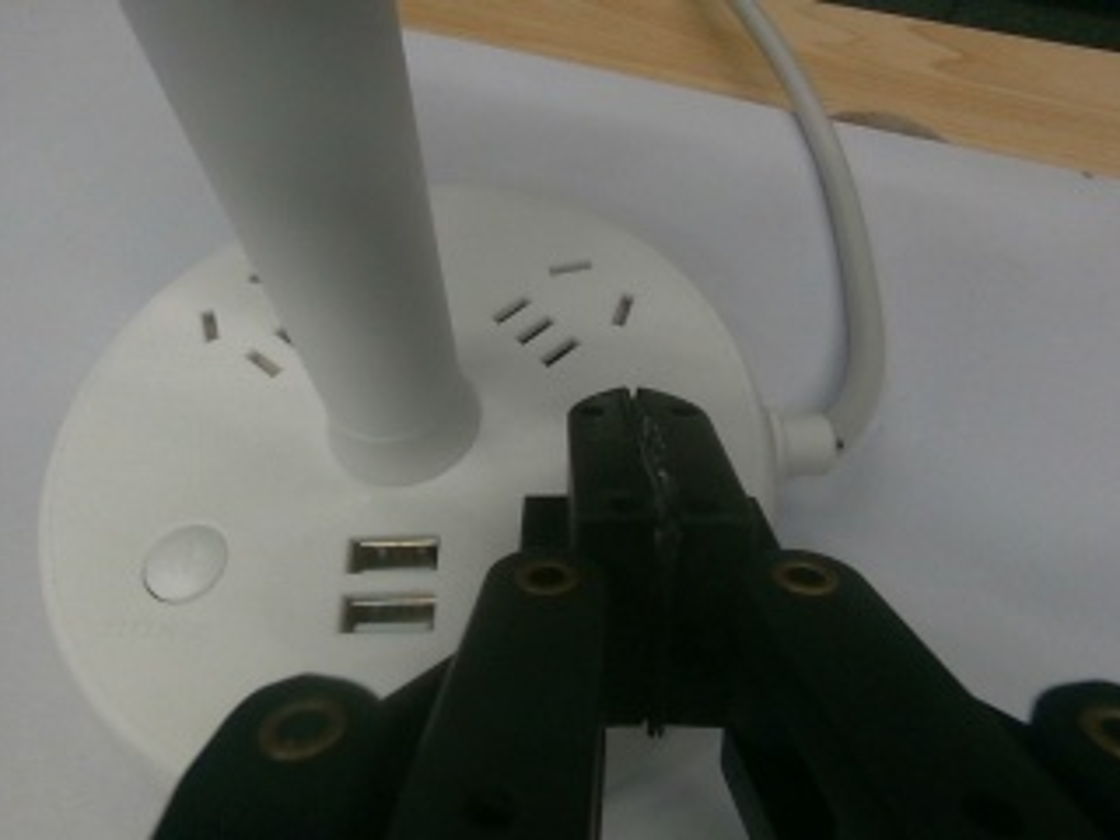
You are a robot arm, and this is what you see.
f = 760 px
Which direction, left or right, would the round button at (187, 565) need to go to end up on the other side of the wooden strip as seen by the camera?
right
If a text caption were centered exactly between the wooden strip and the round button at (187, 565), on which side of the caption would the wooden strip be: left or right?
right
Reading the image from its top edge downward, does the round button at (187, 565) come before the wooden strip?
no
A helper must lay a rope straight from the camera to one object. Which requires the shortest rope, the wooden strip or the round button at (187, 565)?
the round button
